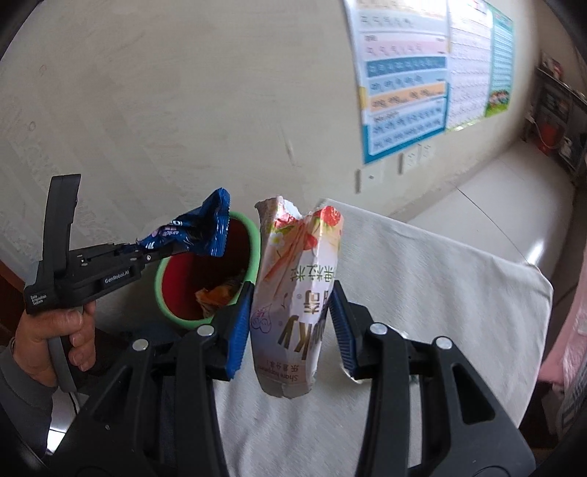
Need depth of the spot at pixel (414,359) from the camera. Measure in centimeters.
Approximately 6.1 cm.

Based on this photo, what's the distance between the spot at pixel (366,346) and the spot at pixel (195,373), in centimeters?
Estimated: 5.8 cm.

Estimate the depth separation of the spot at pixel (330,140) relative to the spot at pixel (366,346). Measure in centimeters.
Just about 41.3 cm.

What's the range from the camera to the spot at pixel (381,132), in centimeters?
Around 52.0 cm.

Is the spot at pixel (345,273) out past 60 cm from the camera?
nope

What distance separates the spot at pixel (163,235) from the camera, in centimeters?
I'd say 18.7 cm.

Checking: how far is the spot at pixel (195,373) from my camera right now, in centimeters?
It's 5.3 cm away.

